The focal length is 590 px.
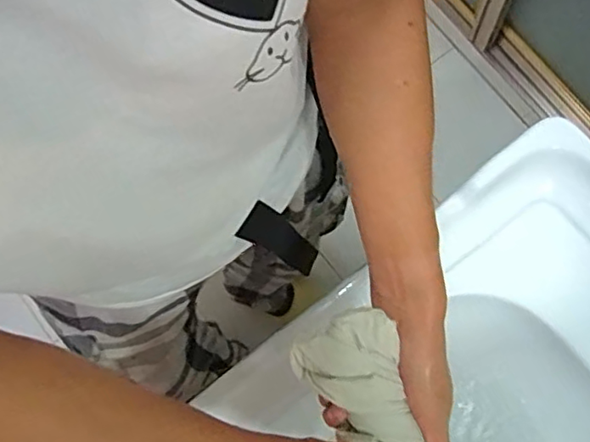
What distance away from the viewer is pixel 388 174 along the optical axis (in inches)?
15.95

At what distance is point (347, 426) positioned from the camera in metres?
0.43

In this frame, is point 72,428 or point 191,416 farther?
point 191,416

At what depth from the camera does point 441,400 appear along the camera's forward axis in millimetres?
420

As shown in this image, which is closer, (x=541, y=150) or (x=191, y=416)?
(x=191, y=416)

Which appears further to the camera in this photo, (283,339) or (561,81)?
(561,81)

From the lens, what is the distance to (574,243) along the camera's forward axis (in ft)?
1.92

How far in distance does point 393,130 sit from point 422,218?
65 mm

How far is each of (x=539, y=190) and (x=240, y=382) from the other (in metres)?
0.35

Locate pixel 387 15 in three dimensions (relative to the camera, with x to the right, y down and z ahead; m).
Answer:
(0.057, -0.124, 0.367)

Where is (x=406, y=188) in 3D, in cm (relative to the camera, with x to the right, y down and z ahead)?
(7.7, -2.2, 40.6)

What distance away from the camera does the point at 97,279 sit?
34.1 centimetres

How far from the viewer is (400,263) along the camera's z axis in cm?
41.6

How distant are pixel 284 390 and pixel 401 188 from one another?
0.26 m

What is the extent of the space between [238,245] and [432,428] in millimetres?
202

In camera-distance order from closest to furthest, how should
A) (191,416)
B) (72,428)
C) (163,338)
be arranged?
(72,428)
(191,416)
(163,338)

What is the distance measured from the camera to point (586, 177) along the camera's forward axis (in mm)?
573

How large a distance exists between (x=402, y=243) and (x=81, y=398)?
0.751ft

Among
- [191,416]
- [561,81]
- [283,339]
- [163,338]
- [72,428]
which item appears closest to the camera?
[72,428]

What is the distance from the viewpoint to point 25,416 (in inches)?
13.48

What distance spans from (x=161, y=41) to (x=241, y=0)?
3.3cm

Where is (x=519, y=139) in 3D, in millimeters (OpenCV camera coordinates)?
(225, -81, 581)

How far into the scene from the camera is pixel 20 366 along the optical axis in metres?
0.36
